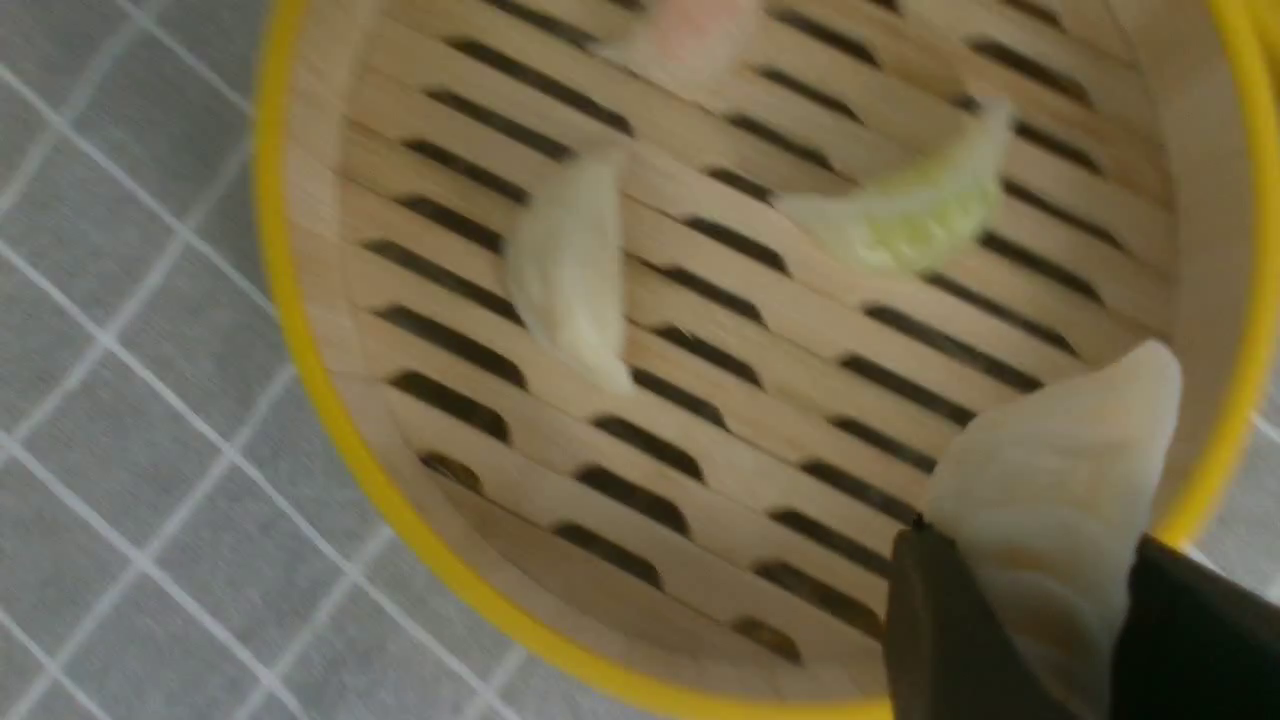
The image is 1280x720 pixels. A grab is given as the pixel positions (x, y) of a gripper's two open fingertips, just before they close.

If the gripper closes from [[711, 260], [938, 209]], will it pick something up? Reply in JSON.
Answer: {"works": false, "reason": "finger_hits_object"}

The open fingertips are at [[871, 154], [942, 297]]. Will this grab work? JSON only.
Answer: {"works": true}

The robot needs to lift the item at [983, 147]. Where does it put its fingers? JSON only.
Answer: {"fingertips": [[891, 357], [903, 78]]}

